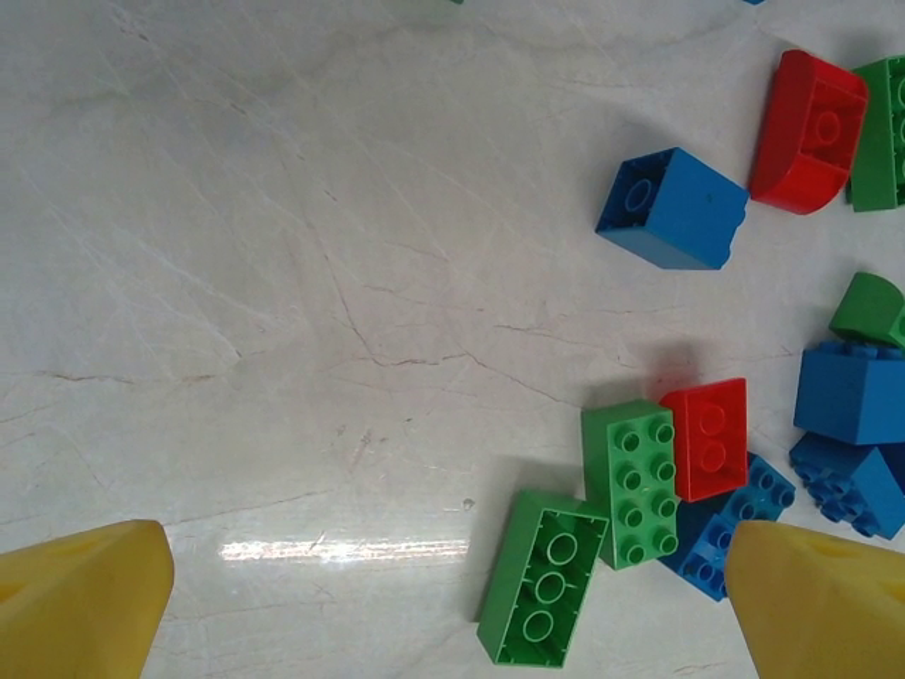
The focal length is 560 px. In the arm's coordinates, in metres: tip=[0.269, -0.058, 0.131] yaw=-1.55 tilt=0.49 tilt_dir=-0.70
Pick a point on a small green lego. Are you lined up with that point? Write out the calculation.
Small green lego: at (871, 307)
Going straight down, the gripper lands at: (339, 412)
Offset right in the image ≈ 0.245 m
Offset up in the image ≈ 0.035 m
Image right, in the arm's axes = (cos(yaw), sin(yaw)) = (cos(-1.55), sin(-1.55)) = (0.021, -1.000)
Image up, in the arm's axes = (-sin(yaw), cos(yaw)) = (1.000, 0.021)
Move = offset right × image right + offset up × image up = 0.245 × (0.021, -1.000) + 0.035 × (1.000, 0.021) = (0.040, -0.244) m
Goal = tip + move = (0.269, -0.058) + (0.040, -0.244) = (0.309, -0.302) m
Length of the move = √(0.040² + (-0.244)²) = 0.247 m
Lined up (within 0.02 m)? 0.247 ≥ 0.02, so no
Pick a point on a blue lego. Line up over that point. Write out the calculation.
Blue lego: at (673, 211)
Going straight down, the gripper lands at: (339, 412)
Offset right in the image ≈ 0.115 m
Offset up in the image ≈ 0.072 m
Image right, in the arm's axes = (cos(yaw), sin(yaw)) = (cos(-1.55), sin(-1.55)) = (0.021, -1.000)
Image up, in the arm's axes = (-sin(yaw), cos(yaw)) = (1.000, 0.021)
Move = offset right × image right + offset up × image up = 0.115 × (0.021, -1.000) + 0.072 × (1.000, 0.021) = (0.074, -0.113) m
Goal = tip + move = (0.269, -0.058) + (0.074, -0.113) = (0.343, -0.171) m
Length of the move = √(0.074² + (-0.113)²) = 0.135 m
Already lined up (within 0.02 m)? 0.135 ≥ 0.02, so no
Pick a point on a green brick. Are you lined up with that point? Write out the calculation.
Green brick: at (555, 531)
Going straight down, the gripper lands at: (339, 412)
Offset right in the image ≈ 0.077 m
Offset up in the image ≈ -0.049 m
Image right, in the arm's axes = (cos(yaw), sin(yaw)) = (cos(-1.55), sin(-1.55)) = (0.021, -1.000)
Image up, in the arm's axes = (-sin(yaw), cos(yaw)) = (1.000, 0.021)
Move = offset right × image right + offset up × image up = 0.077 × (0.021, -1.000) + (-0.049) × (1.000, 0.021) = (-0.047, -0.078) m
Goal = tip + move = (0.269, -0.058) + (-0.047, -0.078) = (0.222, -0.136) m
Length of the move = √((-0.047)² + (-0.078)²) = 0.091 m
Lined up (within 0.02 m)? 0.091 ≥ 0.02, so no
